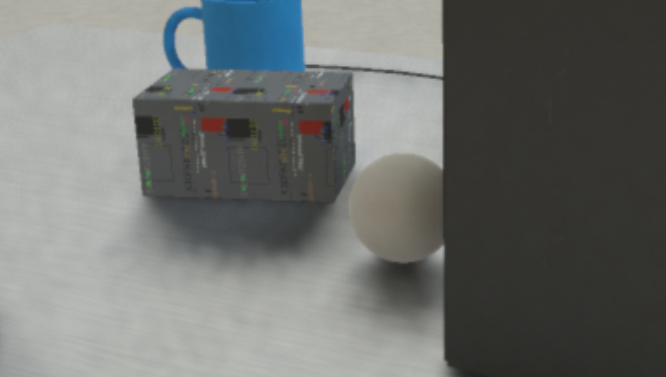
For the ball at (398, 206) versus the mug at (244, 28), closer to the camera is the ball.
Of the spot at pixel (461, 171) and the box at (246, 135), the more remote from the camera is the box at (246, 135).
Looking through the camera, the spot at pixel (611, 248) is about 43.6 centimeters away.
